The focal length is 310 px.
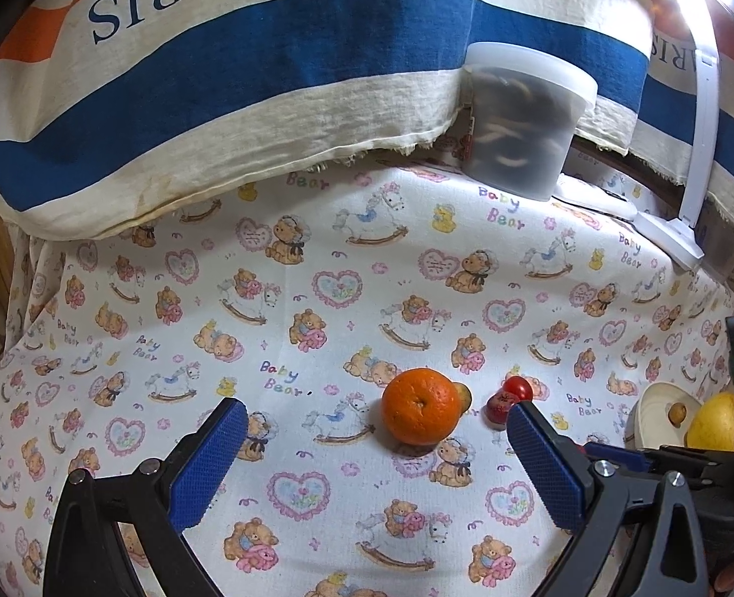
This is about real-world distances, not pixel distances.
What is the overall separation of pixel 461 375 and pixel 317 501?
150mm

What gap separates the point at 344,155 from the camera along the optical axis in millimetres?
157

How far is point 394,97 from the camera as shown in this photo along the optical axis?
141 millimetres

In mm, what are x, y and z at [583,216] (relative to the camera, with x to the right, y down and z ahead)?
(167, -65, 188)

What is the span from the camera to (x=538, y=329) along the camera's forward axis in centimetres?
23.3

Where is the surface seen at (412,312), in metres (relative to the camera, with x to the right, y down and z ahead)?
(0.035, 0.010, 0.233)

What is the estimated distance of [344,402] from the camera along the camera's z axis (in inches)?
8.20

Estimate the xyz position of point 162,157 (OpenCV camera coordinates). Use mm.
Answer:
(-118, -83, 135)

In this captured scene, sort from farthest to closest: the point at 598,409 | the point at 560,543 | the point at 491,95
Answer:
1. the point at 598,409
2. the point at 491,95
3. the point at 560,543

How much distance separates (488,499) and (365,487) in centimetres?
7.8

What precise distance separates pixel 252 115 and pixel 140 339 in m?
0.219

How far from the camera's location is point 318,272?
220mm

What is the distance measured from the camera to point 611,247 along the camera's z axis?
186 millimetres

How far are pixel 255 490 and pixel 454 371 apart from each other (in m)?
0.174

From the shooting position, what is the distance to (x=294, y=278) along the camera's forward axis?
0.731 ft

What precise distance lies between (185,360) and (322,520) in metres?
0.165

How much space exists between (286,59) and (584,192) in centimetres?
25.5

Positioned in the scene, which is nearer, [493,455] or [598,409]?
[493,455]

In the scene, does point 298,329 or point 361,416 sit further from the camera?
point 298,329

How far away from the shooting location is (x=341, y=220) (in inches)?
7.63

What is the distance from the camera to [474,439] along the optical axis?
0.190m

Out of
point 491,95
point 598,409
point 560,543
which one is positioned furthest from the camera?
point 598,409
